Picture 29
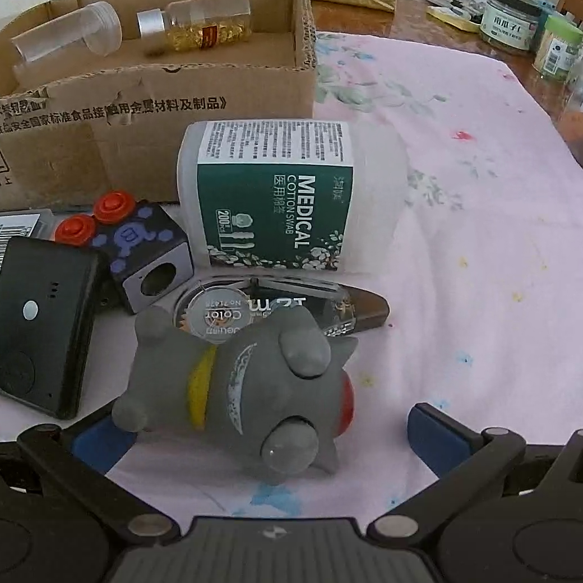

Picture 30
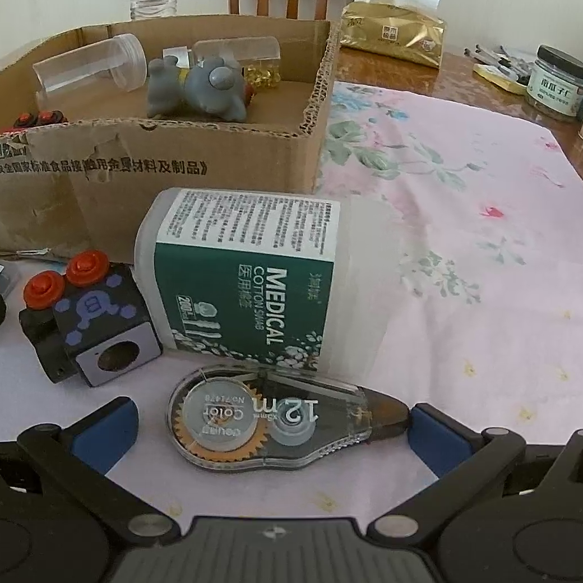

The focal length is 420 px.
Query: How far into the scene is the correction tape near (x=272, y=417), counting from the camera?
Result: From the lens, the correction tape near (x=272, y=417) is about 140mm away.
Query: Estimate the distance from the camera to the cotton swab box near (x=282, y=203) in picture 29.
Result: The camera is separated from the cotton swab box near (x=282, y=203) in picture 29 by 145mm.
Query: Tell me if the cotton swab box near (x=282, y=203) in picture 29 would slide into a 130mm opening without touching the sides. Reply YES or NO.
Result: YES
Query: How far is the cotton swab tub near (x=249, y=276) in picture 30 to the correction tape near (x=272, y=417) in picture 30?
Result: Going straight from the cotton swab tub near (x=249, y=276) in picture 30 to the correction tape near (x=272, y=417) in picture 30 covers 50mm.
